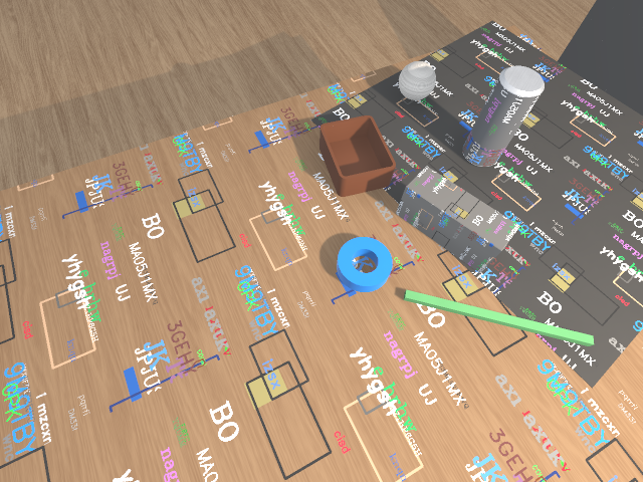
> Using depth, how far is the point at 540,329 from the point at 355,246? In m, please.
0.230
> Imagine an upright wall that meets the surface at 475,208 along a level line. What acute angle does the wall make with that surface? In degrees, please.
90
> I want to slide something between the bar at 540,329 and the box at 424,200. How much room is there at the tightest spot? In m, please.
0.049
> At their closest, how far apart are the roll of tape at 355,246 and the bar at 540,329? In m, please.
0.025
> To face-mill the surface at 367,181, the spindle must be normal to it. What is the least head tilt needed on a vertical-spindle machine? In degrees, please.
90
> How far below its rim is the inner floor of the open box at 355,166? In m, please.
0.036
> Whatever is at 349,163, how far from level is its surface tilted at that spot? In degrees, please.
0
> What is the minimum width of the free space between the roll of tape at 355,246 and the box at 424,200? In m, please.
0.058
